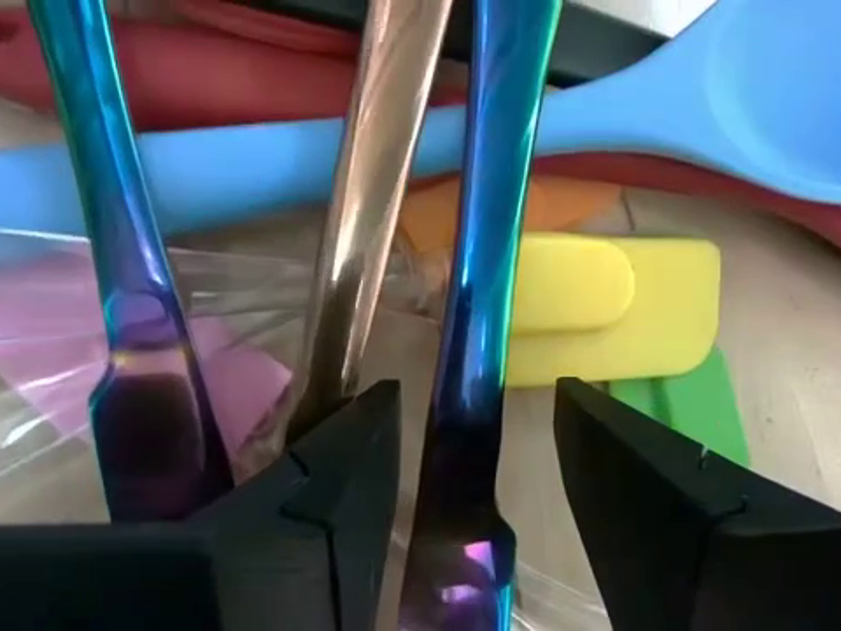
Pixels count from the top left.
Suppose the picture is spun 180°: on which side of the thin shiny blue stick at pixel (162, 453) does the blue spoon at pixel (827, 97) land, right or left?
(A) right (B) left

(B)

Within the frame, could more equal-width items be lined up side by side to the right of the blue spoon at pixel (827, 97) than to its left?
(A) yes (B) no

(B)

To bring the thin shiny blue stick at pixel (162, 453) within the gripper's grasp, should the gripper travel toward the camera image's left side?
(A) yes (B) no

(A)

